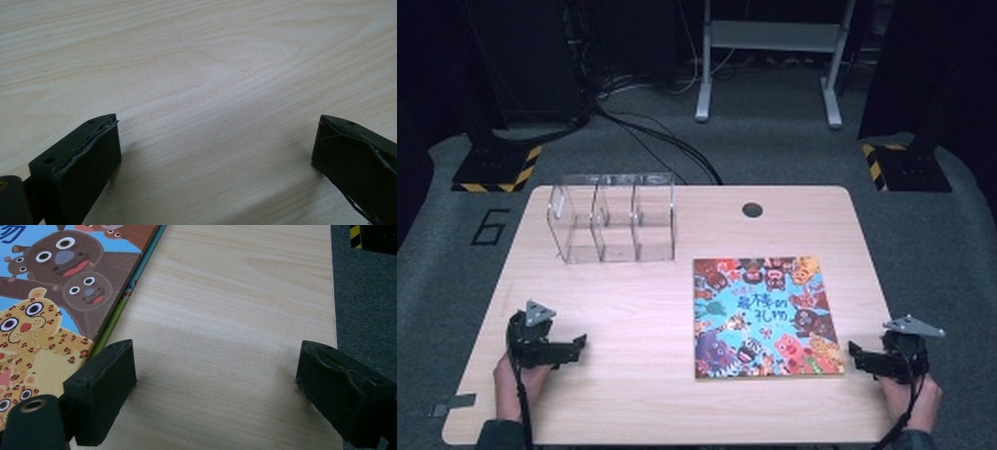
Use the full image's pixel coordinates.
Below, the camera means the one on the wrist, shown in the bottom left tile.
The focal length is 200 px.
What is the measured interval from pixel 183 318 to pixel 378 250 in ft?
4.419

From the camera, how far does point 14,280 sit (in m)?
0.124

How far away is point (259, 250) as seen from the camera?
0.150 m

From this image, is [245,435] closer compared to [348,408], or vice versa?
[348,408]

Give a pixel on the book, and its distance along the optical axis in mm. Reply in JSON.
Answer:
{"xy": [60, 285], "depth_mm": 122}

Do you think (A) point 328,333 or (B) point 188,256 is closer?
(A) point 328,333

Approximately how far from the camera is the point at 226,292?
0.132 metres

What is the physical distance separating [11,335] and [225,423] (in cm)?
12.1

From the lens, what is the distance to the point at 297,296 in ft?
0.432

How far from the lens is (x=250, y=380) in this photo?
106 millimetres

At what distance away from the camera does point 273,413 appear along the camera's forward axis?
0.099 metres

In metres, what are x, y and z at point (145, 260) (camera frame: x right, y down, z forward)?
(-0.037, -0.054, 0.141)

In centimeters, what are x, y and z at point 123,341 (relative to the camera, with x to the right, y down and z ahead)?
(-3.1, 0.2, 8.5)

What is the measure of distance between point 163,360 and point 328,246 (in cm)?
14.9

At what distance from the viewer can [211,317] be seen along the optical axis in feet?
0.406

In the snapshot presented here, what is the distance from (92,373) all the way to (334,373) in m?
0.078

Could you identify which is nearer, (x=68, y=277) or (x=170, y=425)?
(x=170, y=425)

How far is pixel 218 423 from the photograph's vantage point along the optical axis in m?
0.096
